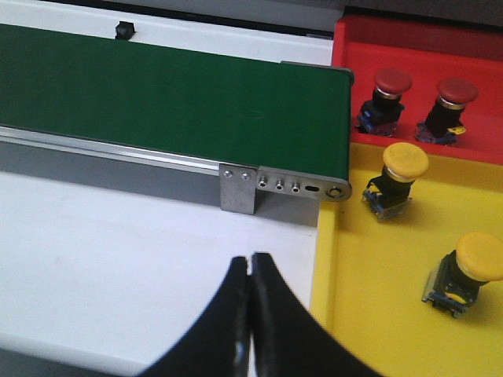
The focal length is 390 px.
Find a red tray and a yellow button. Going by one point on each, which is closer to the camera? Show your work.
Red tray: pixel (434, 51), depth ≈ 55.1 cm
Yellow button: pixel (479, 250), depth ≈ 27.3 cm
Comparison: 27.3 < 55.1
Closer: yellow button
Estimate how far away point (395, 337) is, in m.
0.308
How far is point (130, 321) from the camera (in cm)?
31.2
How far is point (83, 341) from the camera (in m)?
0.302
